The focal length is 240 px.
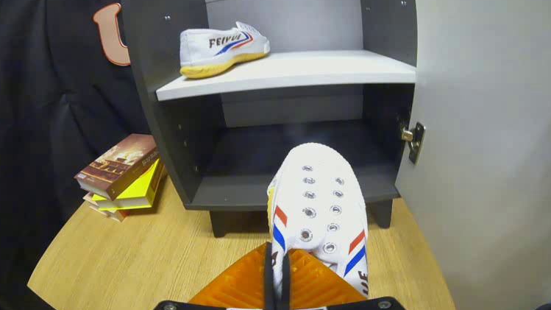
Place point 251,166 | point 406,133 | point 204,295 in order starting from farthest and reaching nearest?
1. point 251,166
2. point 406,133
3. point 204,295

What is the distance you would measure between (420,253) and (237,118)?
0.503 m

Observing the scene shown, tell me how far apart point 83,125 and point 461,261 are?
1092 mm

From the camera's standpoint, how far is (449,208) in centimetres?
19.5

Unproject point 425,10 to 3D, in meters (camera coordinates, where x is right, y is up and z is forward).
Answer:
(0.161, 0.175, 0.174)

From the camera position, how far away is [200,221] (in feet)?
1.514

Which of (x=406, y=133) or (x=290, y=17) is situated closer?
(x=406, y=133)

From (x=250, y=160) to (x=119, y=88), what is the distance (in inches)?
24.54

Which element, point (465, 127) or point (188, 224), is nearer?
point (465, 127)

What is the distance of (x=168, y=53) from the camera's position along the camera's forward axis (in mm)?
285

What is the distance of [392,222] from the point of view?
1.309 ft

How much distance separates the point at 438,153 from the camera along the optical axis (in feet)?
0.706

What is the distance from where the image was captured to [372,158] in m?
0.397

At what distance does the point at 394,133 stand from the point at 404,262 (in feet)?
0.804

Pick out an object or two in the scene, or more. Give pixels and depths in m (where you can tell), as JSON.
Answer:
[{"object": "metal hinge", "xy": [413, 140], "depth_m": 0.264}, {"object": "white shoe", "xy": [319, 206]}]

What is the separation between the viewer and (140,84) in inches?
9.60

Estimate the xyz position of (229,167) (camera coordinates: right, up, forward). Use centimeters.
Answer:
(-8.2, -2.6, 42.0)

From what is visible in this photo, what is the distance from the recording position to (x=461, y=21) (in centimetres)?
12.7
